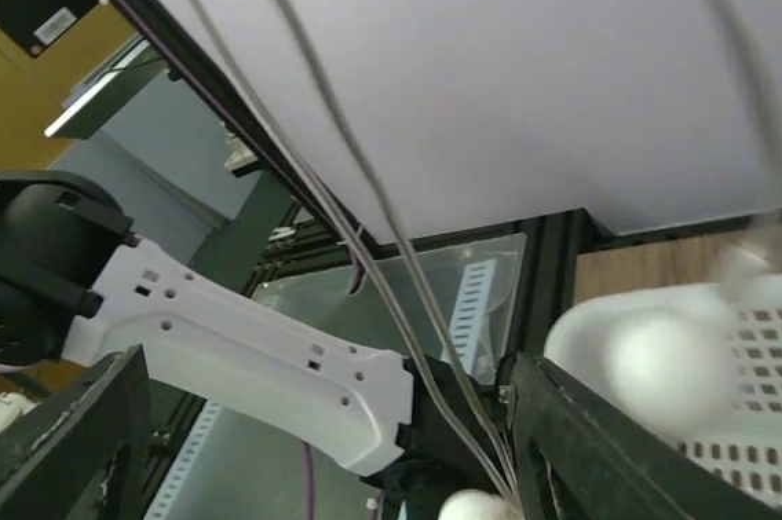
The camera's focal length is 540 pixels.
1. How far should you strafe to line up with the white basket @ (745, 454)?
It comes to 9.7 inches right.
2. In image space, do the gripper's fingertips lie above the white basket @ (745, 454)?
Yes.
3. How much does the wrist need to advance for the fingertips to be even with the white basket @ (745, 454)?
6.4 inches.
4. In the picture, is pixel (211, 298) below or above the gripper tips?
In the picture, pixel (211, 298) is above the gripper tips.
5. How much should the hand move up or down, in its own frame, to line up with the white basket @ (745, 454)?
You'd move 8.5 inches down.
